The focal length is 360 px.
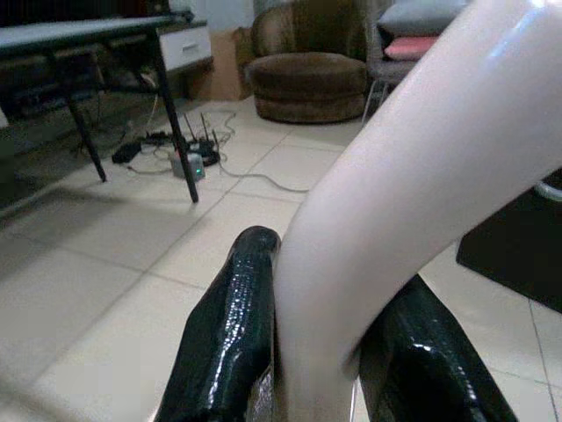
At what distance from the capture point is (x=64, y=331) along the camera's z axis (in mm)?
894

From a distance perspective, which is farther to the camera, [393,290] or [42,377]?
[42,377]

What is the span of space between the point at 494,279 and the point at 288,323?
1047 millimetres

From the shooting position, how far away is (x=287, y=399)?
7.5 centimetres

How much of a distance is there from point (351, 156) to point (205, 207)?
131.5 cm

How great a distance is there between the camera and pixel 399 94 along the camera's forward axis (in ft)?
0.204

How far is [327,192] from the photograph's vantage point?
63 millimetres

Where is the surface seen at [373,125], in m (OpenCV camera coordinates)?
(0.016, -0.014, 0.062)

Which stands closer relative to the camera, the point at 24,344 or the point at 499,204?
the point at 499,204

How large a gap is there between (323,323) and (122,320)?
3.213ft

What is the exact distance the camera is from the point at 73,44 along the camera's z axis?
862 millimetres

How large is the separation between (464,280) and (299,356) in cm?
102.0

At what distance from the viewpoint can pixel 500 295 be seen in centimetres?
89.9

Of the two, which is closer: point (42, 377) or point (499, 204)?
point (499, 204)

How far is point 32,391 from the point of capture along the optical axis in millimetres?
781

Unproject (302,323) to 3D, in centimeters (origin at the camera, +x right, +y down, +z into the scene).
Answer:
(0.4, 2.1, 6.6)

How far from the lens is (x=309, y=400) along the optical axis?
7.4 centimetres
